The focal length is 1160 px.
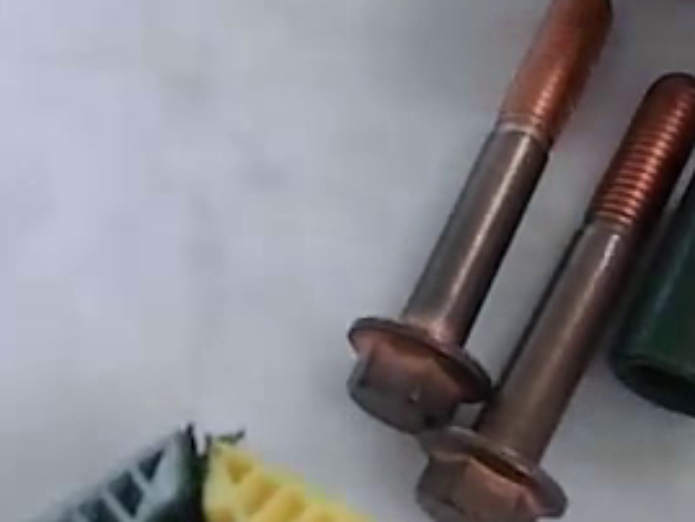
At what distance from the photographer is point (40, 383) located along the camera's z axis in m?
0.171

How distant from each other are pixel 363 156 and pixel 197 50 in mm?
33

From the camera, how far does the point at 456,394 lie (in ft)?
0.508

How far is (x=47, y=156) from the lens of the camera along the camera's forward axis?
0.183 meters

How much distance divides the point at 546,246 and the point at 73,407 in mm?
73

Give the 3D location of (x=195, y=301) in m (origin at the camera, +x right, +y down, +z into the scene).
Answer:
(-0.023, 0.006, 0.173)

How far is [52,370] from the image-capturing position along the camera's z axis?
171 mm

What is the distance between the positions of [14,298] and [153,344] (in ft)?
0.078

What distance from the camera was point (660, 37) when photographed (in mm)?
180

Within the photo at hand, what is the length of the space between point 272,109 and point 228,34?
0.016 m

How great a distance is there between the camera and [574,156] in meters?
0.174

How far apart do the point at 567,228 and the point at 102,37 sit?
0.266 ft

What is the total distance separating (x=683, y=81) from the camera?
169 millimetres

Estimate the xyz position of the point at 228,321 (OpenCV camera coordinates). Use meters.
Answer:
(-0.018, 0.009, 0.171)

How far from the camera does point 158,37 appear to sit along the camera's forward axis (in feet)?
0.618

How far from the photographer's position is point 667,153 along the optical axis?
16.4 centimetres

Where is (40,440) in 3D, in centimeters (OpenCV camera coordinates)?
(-4.5, 2.6, 16.8)

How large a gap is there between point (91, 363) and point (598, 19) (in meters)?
0.091
